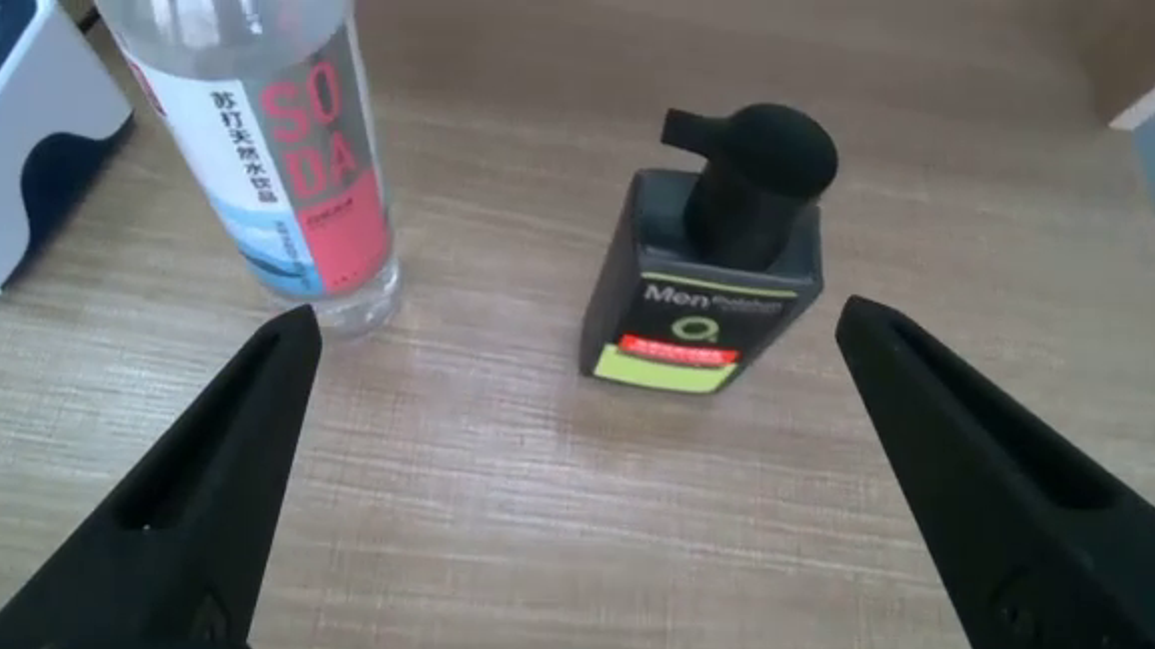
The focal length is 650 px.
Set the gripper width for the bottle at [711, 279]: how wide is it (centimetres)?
6.7 cm
